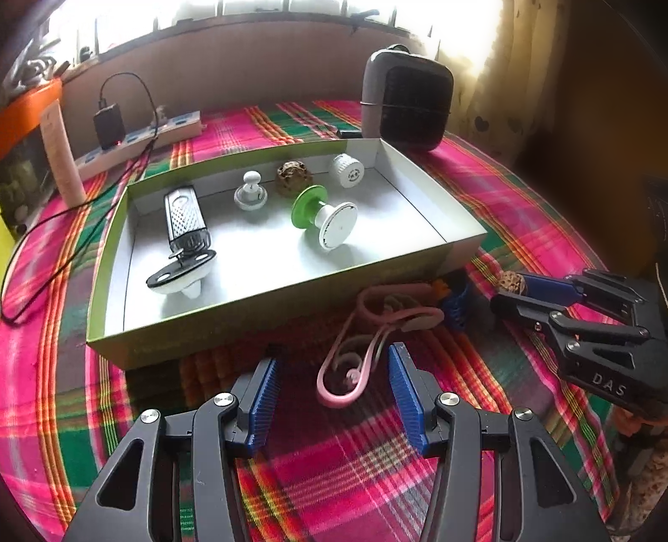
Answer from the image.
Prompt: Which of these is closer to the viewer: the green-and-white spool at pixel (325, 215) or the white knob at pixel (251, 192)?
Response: Pretty sure it's the green-and-white spool.

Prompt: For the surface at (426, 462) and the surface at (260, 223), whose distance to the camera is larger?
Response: The surface at (260, 223) sits farther back.

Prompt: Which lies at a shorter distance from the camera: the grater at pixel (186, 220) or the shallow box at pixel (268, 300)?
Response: The shallow box is closer.

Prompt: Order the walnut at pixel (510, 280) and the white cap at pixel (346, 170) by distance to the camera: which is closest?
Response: The walnut, it seems.

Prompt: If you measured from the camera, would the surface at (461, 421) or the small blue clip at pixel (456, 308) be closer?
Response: It looks like the surface at (461, 421) is nearer.

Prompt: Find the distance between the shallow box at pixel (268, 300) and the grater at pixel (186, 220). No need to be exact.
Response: Just about 4 inches.

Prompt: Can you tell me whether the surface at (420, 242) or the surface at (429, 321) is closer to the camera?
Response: It's the surface at (429, 321).

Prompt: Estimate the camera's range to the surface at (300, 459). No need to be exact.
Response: Estimated at 4 inches.

